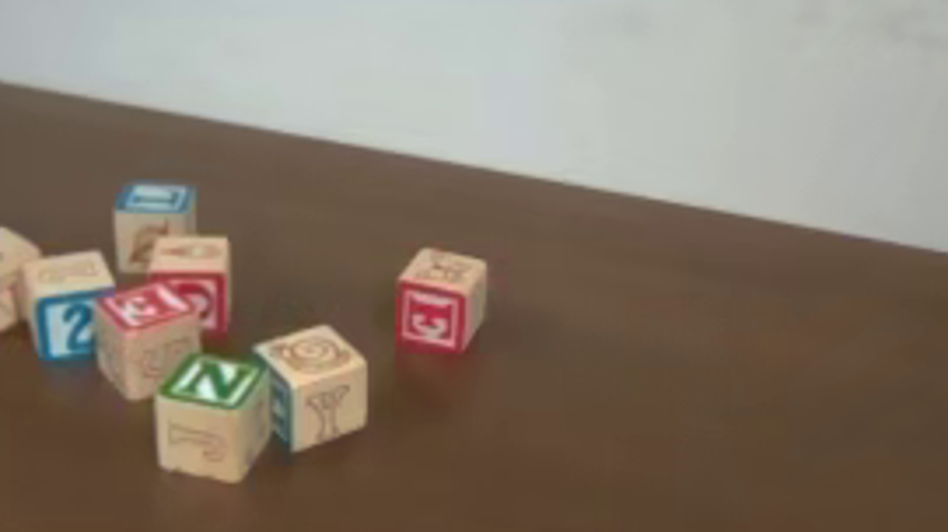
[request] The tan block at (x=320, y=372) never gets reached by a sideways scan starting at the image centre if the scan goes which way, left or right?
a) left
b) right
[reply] b) right
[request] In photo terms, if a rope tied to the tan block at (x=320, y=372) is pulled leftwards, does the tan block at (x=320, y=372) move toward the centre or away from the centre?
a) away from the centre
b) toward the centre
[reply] a) away from the centre
